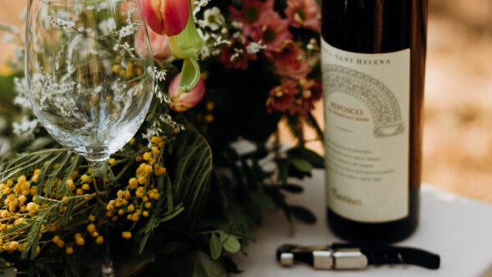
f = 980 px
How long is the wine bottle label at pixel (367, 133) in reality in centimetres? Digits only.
12.3
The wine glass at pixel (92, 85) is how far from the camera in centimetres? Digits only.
63.1
